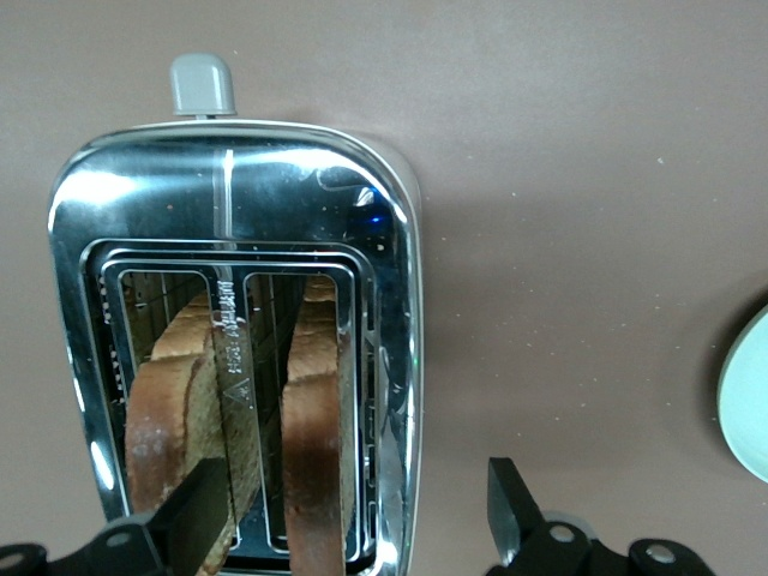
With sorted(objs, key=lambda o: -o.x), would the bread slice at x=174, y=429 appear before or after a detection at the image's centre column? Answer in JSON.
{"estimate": "after"}
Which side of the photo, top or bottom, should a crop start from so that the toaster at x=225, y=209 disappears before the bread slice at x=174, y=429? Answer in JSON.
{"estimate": "top"}
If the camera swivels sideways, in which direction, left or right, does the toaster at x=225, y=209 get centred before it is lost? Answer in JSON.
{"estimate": "left"}
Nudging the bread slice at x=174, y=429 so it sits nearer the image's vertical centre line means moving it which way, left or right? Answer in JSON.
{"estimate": "right"}
